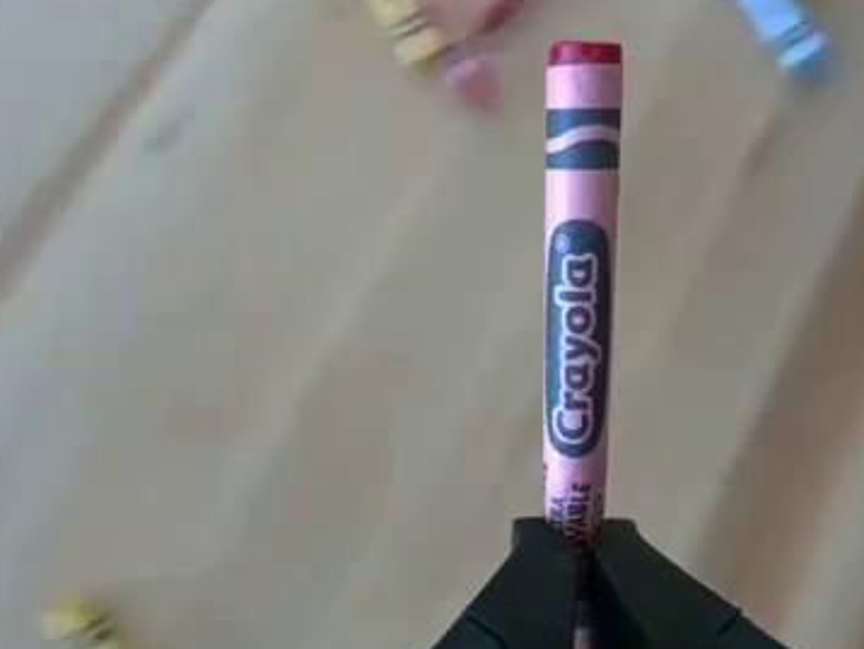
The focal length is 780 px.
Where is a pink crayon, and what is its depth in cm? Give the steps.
Location: (582, 63)
Opposite edges: (580, 544), (584, 44)
Apparent size = sqrt((584 - 580)**2 + (544 - 44)**2) = 500 px
Real size ~ 5.8 cm
Depth = focal length * real size / apparent size = 780 * 5.8 / 500 = 9.0 cm
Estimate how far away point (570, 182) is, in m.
0.088
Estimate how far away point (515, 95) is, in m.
0.264
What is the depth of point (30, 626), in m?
0.218
